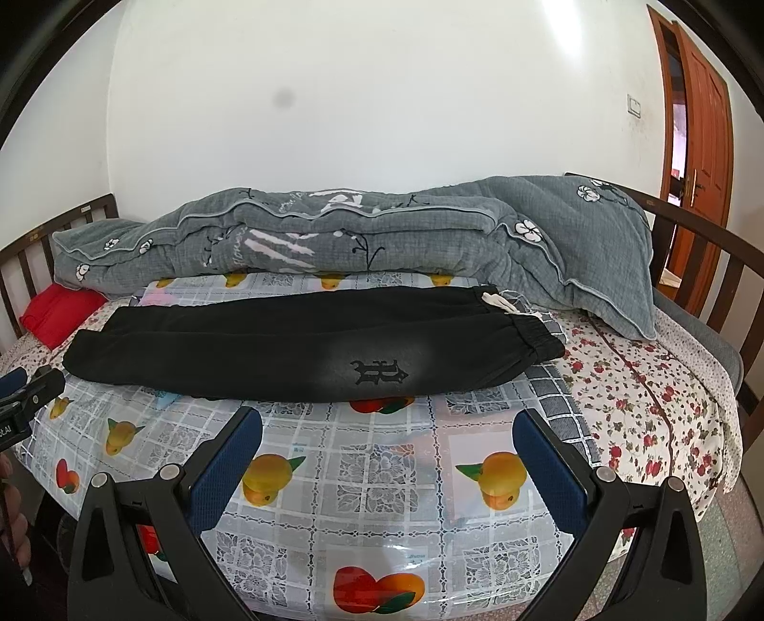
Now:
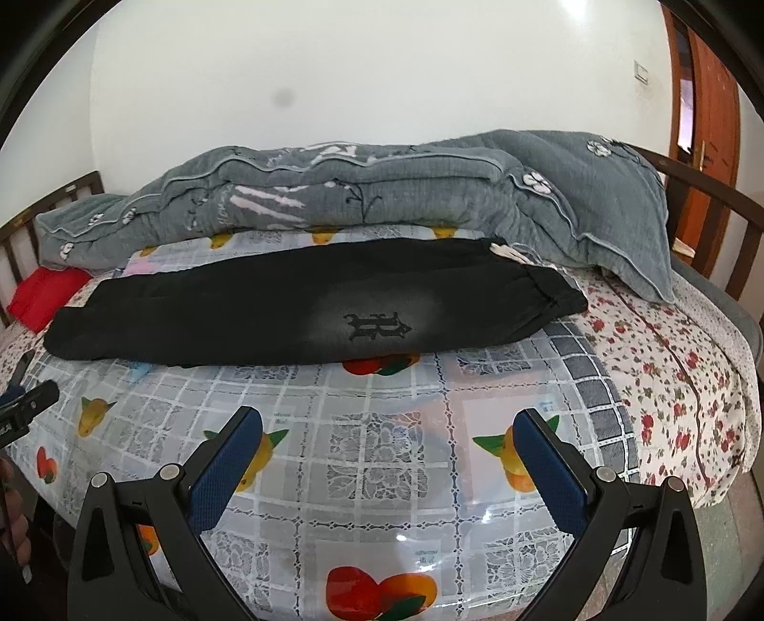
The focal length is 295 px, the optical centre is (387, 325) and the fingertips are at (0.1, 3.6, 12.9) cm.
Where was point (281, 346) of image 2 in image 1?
[295, 385]
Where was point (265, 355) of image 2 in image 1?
[283, 393]
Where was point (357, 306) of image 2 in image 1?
[362, 354]
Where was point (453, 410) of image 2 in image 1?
[440, 443]
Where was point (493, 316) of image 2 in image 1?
[478, 364]
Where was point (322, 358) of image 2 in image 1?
[332, 398]
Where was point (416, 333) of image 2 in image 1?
[412, 378]
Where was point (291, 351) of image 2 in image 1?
[304, 390]
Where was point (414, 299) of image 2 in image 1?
[411, 347]
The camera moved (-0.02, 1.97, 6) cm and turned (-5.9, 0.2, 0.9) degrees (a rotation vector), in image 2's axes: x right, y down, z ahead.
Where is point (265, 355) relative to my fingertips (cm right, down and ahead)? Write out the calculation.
Same point in image 1: (283, 393)
Lens distortion: small
Corrected for the turn = (283, 393) rotated by (5.9, -0.2, -0.9) degrees = (285, 363)
Disparity in x = 285 - 265 = 20 px
Pixels from centre = 285 - 387 = -102 px
Depth = (focal length * move right - pixels from centre * move ahead) / disparity = (295 * (-0.02) - (-102) * 6) / 20 = (-5.9 - (-612)) / 20 = 606.1 / 20 = 30.3 cm
Right of the camera: about -13.4 cm
Down from the camera: about 3.2 cm
Offset = (right, down, depth) - fingertips = (-13.4, 3.2, 30.3) - (0.1, 3.6, 12.9) = (-13.5, -0.4, 17.4) cm
Between the fingers? no
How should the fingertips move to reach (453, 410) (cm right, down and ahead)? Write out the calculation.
Same point in image 1: (440, 443)
Lens distortion: too large to triangulate
Depth: about 25.1 cm
Right of the camera: about 5.8 cm
Down from the camera: about 7.5 cm
Offset = (right, down, depth) - fingertips = (5.8, 7.5, 25.1) - (0.1, 3.6, 12.9) = (5.7, 3.9, 12.2) cm
Between the fingers? no
